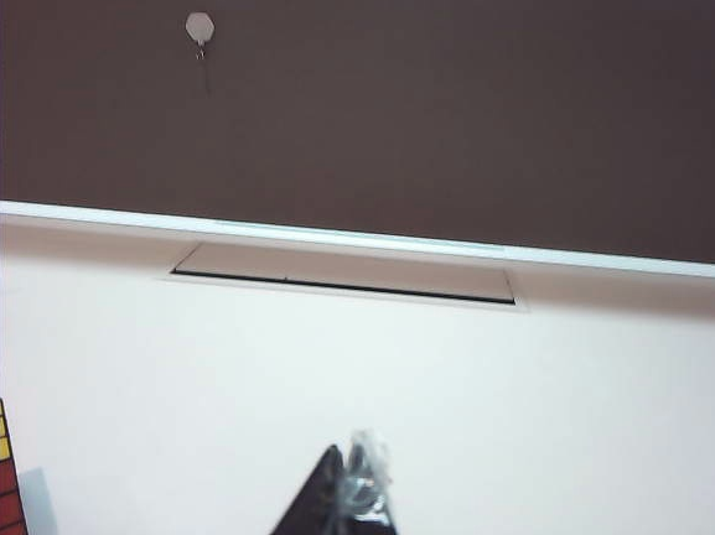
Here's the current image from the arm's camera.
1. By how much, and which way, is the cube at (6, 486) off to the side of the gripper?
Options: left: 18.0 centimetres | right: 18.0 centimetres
left: 18.0 centimetres
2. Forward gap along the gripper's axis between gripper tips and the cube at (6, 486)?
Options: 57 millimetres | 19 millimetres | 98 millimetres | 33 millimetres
98 millimetres
